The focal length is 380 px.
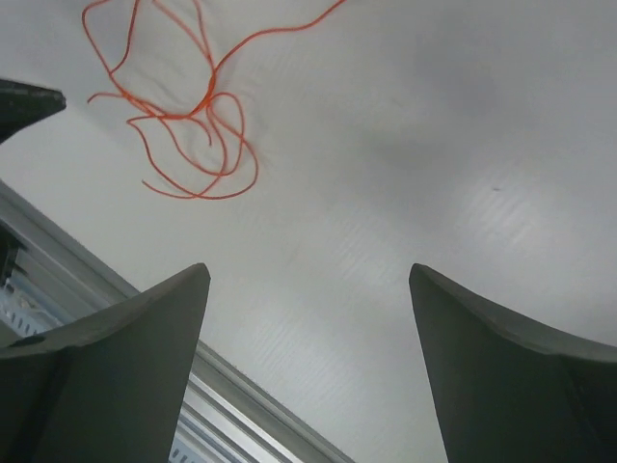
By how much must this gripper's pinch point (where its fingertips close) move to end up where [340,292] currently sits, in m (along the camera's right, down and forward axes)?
(0.022, 0.034, 0.161)

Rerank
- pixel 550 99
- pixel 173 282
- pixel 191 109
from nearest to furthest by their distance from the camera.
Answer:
pixel 173 282 → pixel 550 99 → pixel 191 109

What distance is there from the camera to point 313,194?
295mm

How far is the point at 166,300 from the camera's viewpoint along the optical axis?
110 millimetres

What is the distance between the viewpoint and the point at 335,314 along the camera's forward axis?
317 millimetres

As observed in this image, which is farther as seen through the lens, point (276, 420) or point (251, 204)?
point (276, 420)

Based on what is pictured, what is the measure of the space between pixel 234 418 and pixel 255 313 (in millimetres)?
123

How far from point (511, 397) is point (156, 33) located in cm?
33.1

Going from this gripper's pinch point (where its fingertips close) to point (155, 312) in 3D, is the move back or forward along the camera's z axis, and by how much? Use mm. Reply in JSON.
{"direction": "back", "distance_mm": 47}

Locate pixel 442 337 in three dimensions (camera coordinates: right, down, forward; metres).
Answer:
(0.039, 0.033, 0.116)

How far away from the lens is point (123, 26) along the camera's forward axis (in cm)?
30.1

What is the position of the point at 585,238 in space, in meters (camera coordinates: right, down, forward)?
(0.183, 0.007, 0.256)

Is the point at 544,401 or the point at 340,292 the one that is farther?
the point at 340,292

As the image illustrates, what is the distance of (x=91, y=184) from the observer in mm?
350

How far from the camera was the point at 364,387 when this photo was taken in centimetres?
32.8

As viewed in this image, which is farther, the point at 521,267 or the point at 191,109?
the point at 191,109

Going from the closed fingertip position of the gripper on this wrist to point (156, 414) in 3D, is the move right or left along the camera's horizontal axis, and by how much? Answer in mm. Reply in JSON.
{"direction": "left", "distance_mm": 43}

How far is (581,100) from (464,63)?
0.246ft

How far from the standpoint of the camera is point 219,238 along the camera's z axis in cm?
32.7

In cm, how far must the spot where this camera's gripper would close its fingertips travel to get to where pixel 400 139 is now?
15.7

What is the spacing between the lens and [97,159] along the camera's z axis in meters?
0.34

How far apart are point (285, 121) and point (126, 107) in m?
0.14

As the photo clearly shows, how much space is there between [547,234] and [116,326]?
27.0 centimetres

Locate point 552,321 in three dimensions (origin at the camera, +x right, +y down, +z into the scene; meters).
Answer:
(0.173, 0.068, 0.275)

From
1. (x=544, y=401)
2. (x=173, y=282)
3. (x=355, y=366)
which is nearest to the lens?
(x=544, y=401)

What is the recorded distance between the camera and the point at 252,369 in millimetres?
355

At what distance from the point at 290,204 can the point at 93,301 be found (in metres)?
0.25
